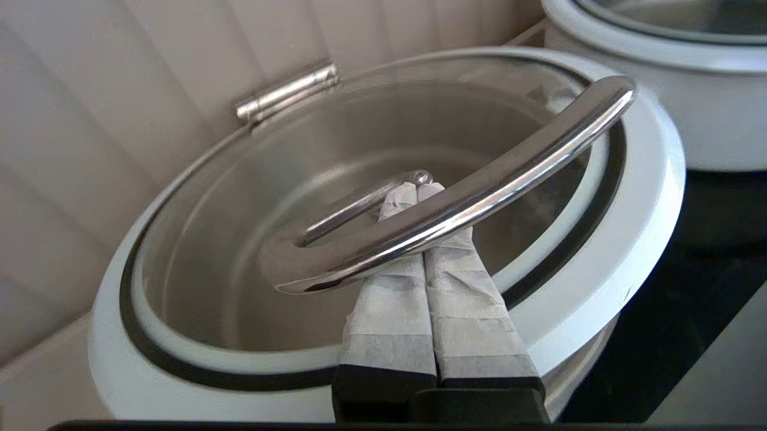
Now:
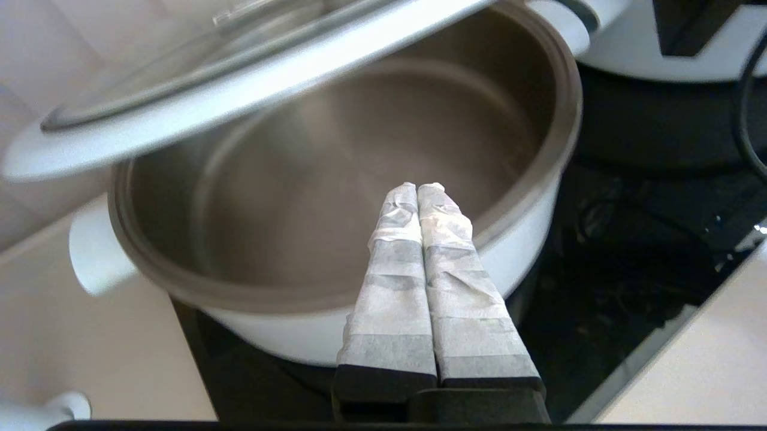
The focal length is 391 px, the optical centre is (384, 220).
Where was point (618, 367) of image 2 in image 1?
out of view
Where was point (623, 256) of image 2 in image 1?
[669, 367]
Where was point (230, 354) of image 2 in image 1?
out of view
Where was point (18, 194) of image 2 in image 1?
[48, 292]
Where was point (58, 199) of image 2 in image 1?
[85, 292]
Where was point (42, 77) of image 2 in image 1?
[77, 182]
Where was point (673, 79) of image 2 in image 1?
[700, 168]
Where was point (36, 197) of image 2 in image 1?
[64, 293]
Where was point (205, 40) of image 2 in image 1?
[234, 136]
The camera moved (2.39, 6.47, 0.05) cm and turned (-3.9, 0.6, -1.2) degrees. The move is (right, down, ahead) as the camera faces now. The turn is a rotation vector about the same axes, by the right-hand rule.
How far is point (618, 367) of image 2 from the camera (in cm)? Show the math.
In image 1: out of view, so can't triangulate
Estimated depth ≈ 24.4 cm
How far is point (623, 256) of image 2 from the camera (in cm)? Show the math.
In image 1: (669, 367)
Lens distortion: small
With the camera's turn undone = (669, 367) rotated by (3.9, -0.6, 1.2) degrees = (654, 342)
Disparity in y = 342 - 256 = 86 px
Pixels from centre = 342 - 220 = 122 px
Depth = (focal length * move down - pixels from centre * move ahead) / disparity = (391 * 6.47 - 122 * 0.05) / 86 = (2529.77 - 6.1) / 86 = 2523.67 / 86 = 29.3 cm
